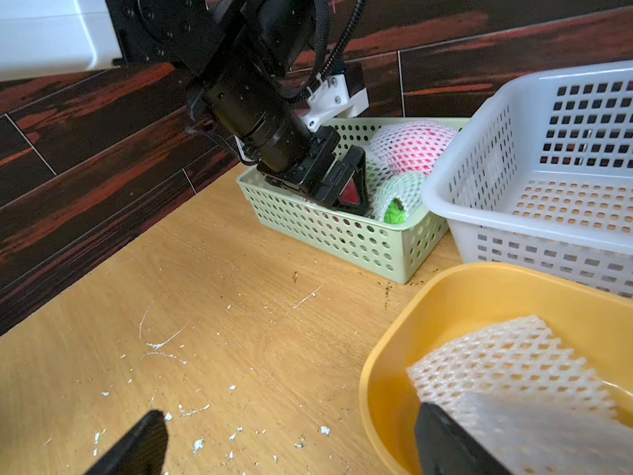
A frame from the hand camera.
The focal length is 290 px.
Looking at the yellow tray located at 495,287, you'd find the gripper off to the left in this shot.
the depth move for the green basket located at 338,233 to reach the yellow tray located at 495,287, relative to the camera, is closer
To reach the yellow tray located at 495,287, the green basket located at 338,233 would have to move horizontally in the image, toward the right.
